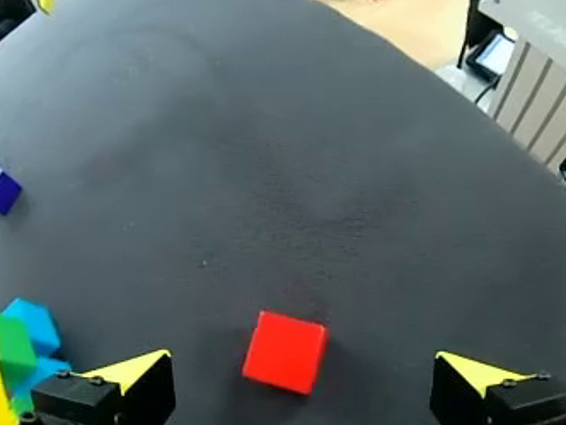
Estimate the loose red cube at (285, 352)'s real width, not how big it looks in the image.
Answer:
Roughly 3.2 centimeters.
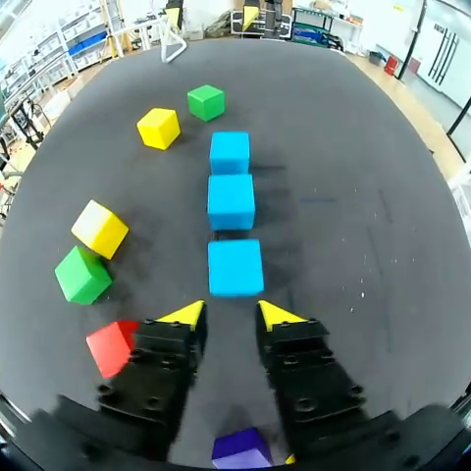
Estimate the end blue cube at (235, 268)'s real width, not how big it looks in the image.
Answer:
Roughly 3.0 centimeters.
